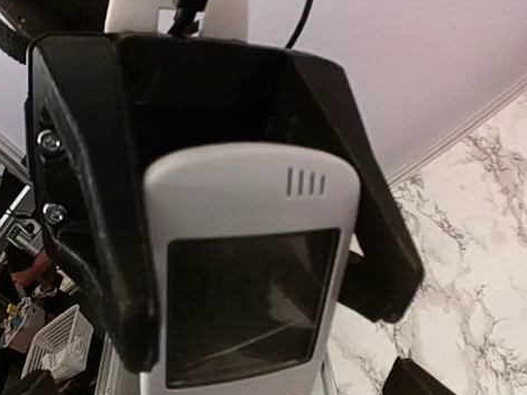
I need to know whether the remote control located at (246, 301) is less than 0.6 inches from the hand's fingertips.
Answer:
No
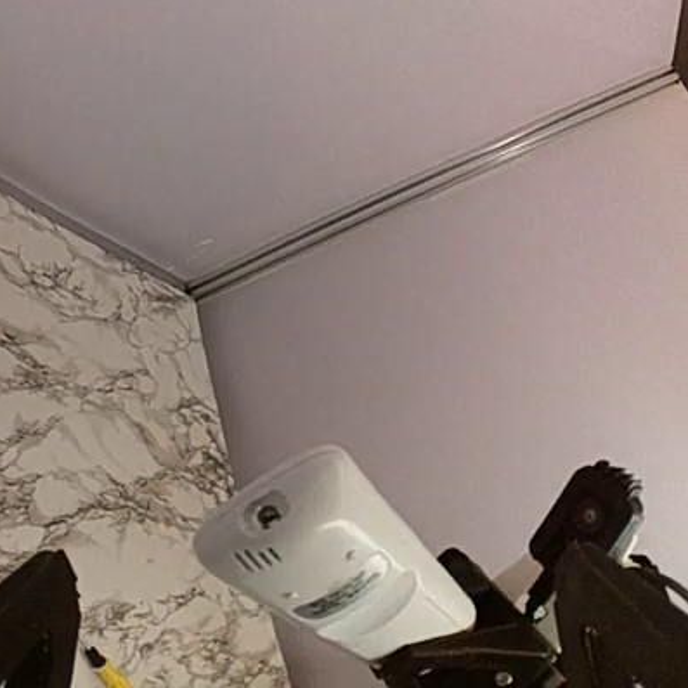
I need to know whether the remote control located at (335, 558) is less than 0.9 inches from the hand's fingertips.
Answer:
No
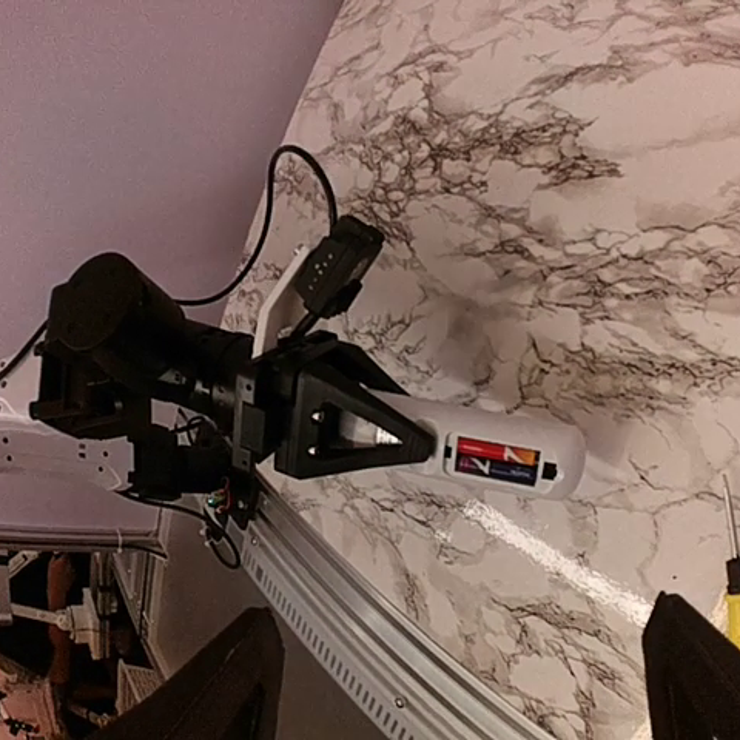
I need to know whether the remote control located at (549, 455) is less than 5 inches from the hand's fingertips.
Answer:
No
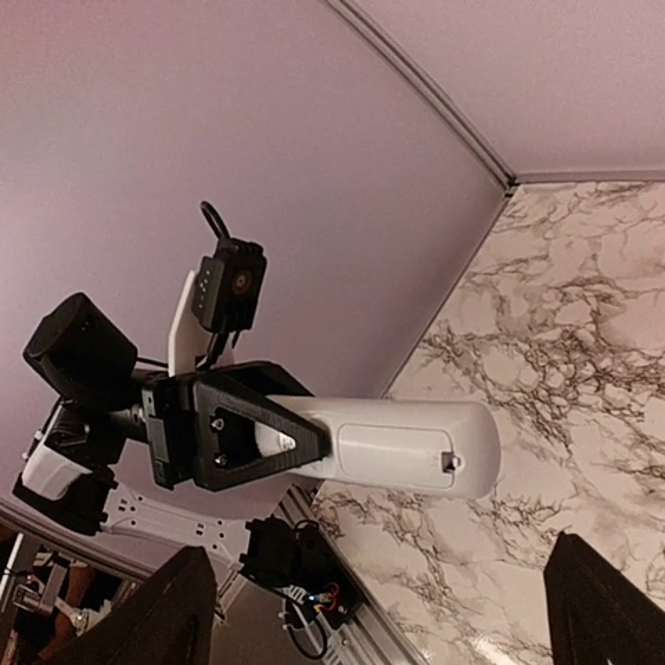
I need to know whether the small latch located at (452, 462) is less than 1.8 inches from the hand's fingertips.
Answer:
No
